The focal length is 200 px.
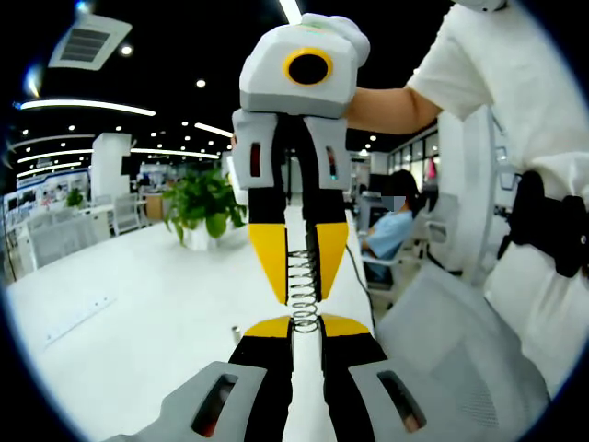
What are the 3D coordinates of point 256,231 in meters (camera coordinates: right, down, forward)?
(-0.025, 0.004, 0.105)

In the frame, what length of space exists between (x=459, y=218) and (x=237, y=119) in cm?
253.8

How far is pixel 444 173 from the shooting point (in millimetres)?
2122

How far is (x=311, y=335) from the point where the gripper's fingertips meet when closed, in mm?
233

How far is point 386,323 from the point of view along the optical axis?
297 mm

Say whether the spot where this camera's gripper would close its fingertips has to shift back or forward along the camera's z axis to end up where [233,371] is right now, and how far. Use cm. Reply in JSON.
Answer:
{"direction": "back", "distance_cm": 6.5}

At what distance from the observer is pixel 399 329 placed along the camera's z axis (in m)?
0.260

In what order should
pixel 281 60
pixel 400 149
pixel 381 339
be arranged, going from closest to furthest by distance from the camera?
1. pixel 281 60
2. pixel 381 339
3. pixel 400 149

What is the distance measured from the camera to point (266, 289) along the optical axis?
452 millimetres

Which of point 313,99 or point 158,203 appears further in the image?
point 158,203

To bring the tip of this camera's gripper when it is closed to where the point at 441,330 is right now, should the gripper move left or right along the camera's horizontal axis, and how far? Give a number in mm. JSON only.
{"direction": "right", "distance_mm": 188}

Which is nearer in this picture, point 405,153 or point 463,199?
point 463,199

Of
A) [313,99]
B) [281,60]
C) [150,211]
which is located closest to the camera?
[281,60]

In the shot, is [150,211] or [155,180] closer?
[150,211]

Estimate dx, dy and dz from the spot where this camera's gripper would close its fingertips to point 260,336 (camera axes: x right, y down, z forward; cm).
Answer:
(-2.3, -0.7, -3.7)

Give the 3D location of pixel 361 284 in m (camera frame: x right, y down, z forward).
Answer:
(0.155, 0.158, 0.480)

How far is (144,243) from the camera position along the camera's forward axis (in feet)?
2.180

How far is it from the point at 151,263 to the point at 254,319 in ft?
1.449

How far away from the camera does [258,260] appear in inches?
24.39

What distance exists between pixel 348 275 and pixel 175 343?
464 mm

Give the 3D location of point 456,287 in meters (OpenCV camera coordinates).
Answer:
(0.218, 0.088, 0.200)

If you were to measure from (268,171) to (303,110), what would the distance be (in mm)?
52

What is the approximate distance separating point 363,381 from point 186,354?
312mm

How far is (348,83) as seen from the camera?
9.9cm

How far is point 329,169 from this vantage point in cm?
12.3

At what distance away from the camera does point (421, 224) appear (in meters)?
1.873

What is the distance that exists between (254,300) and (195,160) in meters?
6.266
